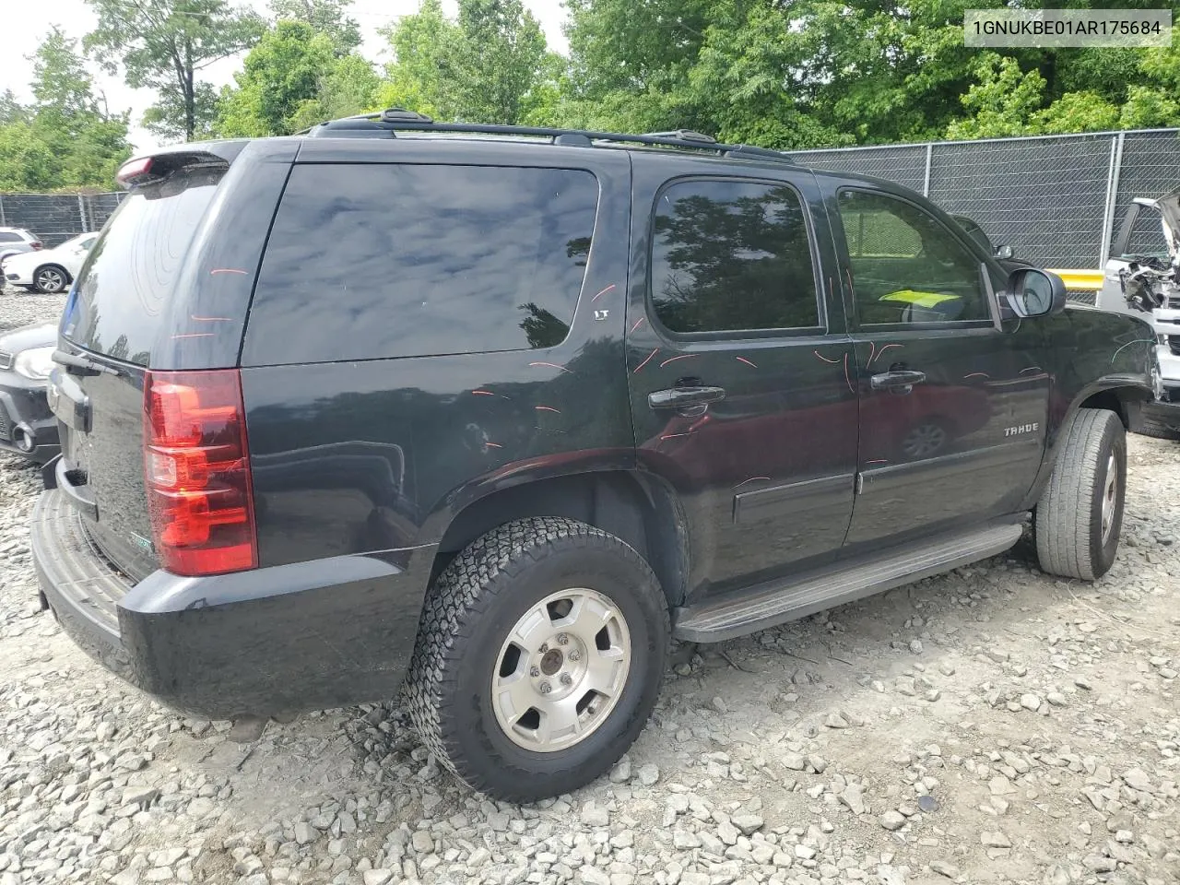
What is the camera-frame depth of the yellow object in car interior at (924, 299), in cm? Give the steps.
Edges: (885, 294), (954, 300)
True size across the view ≈ 27.8 cm
Size in pixels = sqrt((954 - 885)^2 + (300 - 294)^2) = 69 px
Focal length ≈ 890 px
Depth = focal length * true size / size in pixels = 890 * 27.8 / 69 = 358.6 cm
